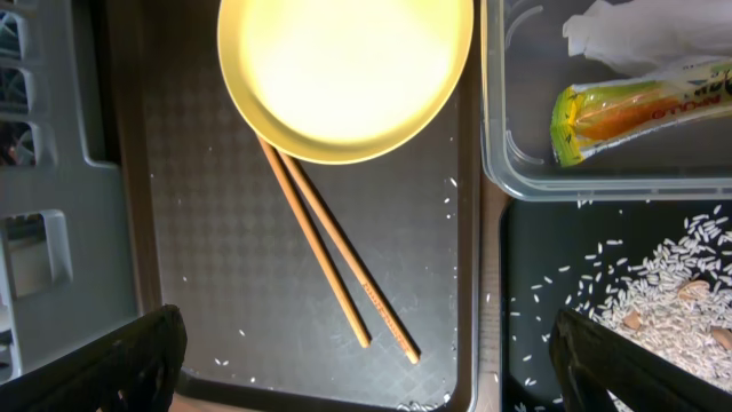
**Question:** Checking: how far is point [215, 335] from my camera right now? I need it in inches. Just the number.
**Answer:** 13

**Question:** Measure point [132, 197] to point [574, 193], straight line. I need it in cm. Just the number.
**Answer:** 36

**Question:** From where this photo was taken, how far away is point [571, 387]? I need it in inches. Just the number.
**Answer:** 3

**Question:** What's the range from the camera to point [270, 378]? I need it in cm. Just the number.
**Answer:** 33

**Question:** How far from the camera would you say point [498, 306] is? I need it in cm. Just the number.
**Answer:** 27

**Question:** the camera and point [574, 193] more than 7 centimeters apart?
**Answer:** yep

